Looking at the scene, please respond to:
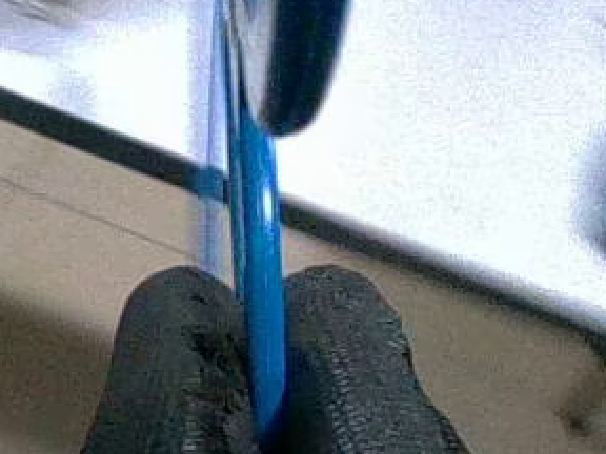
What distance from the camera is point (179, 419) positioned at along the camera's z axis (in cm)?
6.3

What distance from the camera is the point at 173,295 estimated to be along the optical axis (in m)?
0.078

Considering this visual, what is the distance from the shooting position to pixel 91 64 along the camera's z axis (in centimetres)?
36.9

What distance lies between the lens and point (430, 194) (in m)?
0.381

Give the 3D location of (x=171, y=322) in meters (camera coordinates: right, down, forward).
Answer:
(-0.012, 0.008, 0.074)

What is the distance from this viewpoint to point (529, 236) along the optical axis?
38.0 centimetres

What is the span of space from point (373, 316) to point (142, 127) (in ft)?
0.922

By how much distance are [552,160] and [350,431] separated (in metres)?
0.395

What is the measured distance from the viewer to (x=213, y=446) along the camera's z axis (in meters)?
0.062

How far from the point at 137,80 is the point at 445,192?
14.5 cm

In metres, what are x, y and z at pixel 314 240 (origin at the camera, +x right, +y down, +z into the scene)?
(0.004, 0.006, 0.356)

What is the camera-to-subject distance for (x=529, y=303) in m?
0.341

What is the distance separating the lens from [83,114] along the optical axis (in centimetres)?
33.9

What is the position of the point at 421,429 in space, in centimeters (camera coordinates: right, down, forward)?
(0.9, 1.6, 6.7)

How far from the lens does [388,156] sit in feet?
1.297
